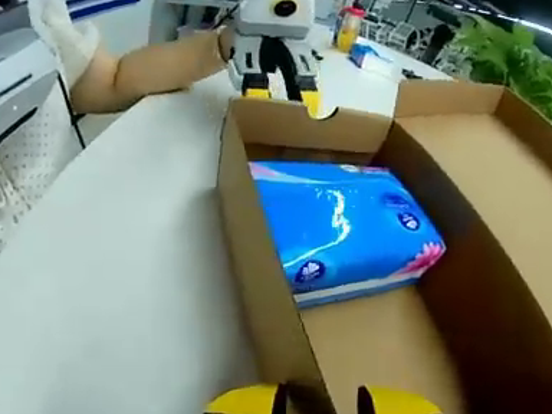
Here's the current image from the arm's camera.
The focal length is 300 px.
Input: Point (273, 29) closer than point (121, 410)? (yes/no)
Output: No
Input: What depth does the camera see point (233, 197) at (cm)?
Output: 20 centimeters
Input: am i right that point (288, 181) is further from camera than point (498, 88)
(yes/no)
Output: No
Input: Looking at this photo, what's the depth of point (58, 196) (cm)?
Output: 22 centimeters
